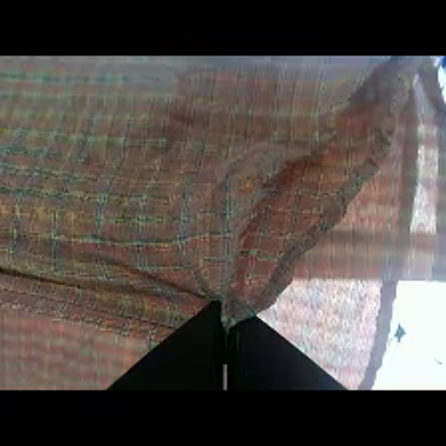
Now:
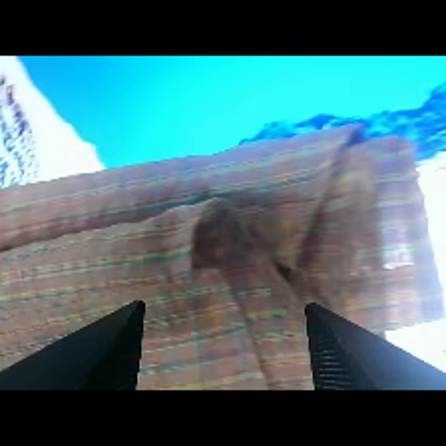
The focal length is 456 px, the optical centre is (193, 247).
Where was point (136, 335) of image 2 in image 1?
on the gripper
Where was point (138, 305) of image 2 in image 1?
on the gripper
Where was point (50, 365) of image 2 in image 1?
on the gripper
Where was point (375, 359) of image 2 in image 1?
on the gripper
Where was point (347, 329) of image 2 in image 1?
on the gripper
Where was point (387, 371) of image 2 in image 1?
on the gripper
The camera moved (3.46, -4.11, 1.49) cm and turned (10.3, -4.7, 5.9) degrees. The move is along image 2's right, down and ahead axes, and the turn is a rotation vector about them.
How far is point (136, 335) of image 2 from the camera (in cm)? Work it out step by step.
Match in image 1: it moves with the camera, so can't triangulate
Depth ≈ 15.7 cm
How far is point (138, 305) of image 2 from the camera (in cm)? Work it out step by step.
Match in image 1: it moves with the camera, so can't triangulate
Depth ≈ 16.2 cm
